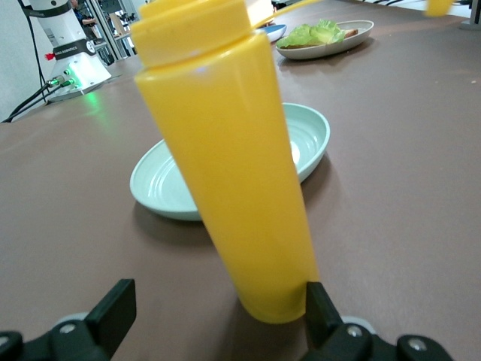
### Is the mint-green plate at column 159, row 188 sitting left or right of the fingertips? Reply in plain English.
With respect to the fingers, the mint-green plate at column 159, row 188 is located on the left.

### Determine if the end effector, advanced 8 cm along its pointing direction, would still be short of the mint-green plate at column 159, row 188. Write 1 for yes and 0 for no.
1

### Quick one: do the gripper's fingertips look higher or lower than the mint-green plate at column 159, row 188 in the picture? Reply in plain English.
The gripper's fingertips are lower in the picture.

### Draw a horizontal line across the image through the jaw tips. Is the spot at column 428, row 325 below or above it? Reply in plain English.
In the image, the spot at column 428, row 325 is below the jaw tips.

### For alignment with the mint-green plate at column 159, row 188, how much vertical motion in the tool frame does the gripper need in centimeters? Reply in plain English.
Relative to where the jaws point in the wrist view, the mint-green plate at column 159, row 188 is 3.9 cm up.

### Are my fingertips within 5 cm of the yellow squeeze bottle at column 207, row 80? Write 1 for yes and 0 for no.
0

